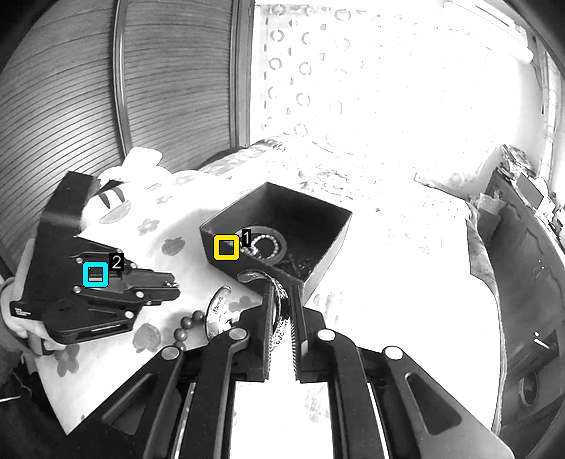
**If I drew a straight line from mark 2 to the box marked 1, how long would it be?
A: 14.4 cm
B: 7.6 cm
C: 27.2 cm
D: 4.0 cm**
A

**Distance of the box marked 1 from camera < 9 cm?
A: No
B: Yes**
A

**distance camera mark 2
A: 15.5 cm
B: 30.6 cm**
A

